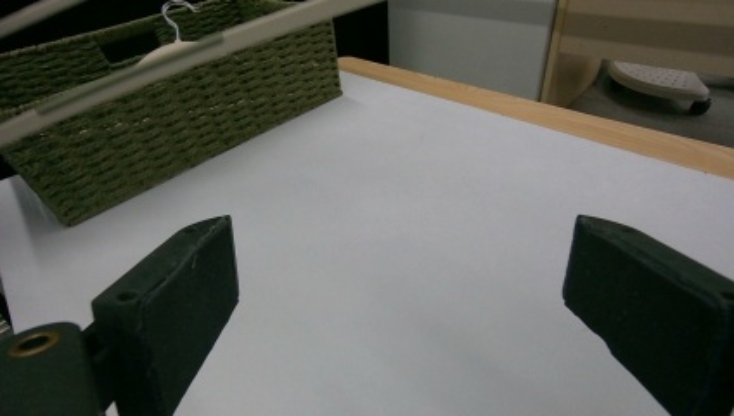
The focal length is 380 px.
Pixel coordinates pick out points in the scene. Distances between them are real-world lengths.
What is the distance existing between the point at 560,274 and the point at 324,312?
0.171m

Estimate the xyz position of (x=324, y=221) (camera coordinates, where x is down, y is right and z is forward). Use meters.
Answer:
(0.012, -0.038, 0.343)

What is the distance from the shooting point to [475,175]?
1.213 ft

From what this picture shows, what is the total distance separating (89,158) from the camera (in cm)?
36.5

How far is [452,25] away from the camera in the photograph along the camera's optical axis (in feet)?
4.981

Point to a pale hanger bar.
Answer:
(173,56)

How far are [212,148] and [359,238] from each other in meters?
0.238

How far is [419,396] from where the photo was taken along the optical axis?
0.217 metres

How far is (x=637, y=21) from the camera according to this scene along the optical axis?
1.143 meters

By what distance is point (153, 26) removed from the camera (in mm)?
569

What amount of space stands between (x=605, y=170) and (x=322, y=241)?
0.890 ft

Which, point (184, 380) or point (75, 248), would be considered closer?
point (184, 380)

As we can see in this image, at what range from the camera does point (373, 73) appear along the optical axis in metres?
0.631

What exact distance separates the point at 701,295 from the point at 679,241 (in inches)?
11.02

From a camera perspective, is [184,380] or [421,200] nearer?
[184,380]

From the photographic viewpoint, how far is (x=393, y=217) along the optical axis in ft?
1.105

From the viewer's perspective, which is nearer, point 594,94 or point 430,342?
point 430,342

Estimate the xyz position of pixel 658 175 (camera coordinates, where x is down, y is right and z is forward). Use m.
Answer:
(-0.029, 0.264, 0.338)
